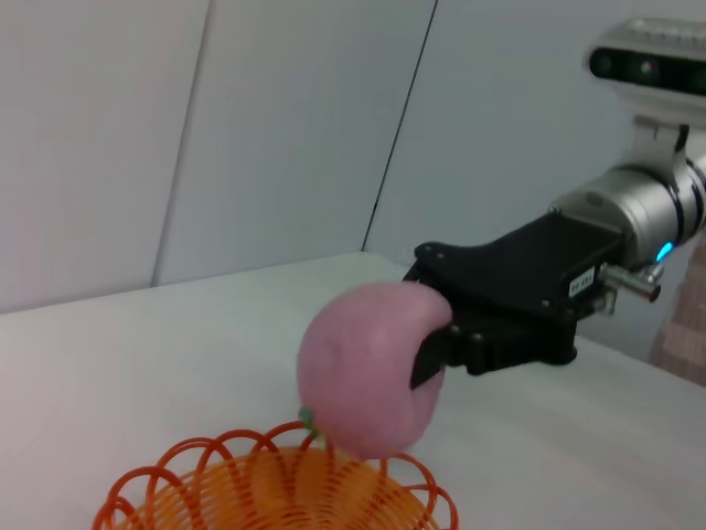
Operator: Now determine: the point at (484, 160) or the point at (217, 82), which is farther from the camera?
Robot: the point at (484, 160)
Operator: i need the depth for the point at (424, 124)
Roughly is fine.
Robot: 88cm
Operator: How do the point at (194, 245) and the point at (114, 109) compare, which is closer to the camera?
Robot: the point at (114, 109)
Operator: How far is the point at (536, 511) from where the picture was taken? Roughly is fine.
Robot: 41cm
Operator: In three-dimensional space, how far apart are the point at (424, 124) and the point at (194, 245)? Roughly is fine.
Robot: 39cm
Operator: What's the camera depth reading for the point at (30, 139)? Roughly is fine.
Robot: 44cm
